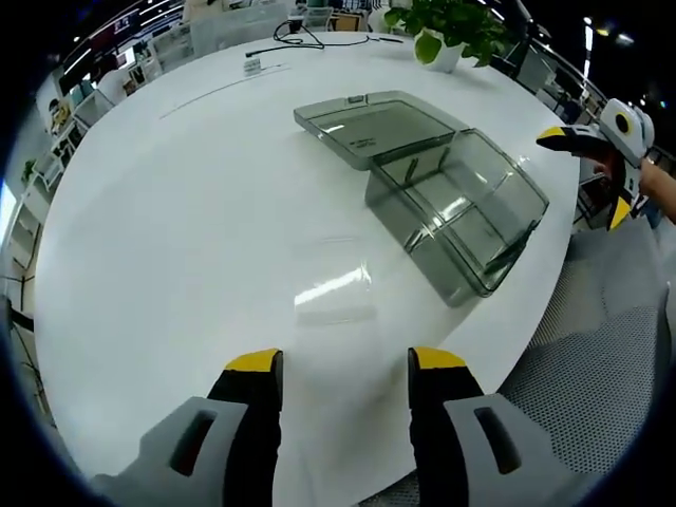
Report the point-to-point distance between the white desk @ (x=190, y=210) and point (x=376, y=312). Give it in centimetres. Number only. 18.2
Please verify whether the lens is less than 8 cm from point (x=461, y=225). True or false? false
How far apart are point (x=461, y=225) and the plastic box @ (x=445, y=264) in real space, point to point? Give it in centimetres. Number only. 7.8
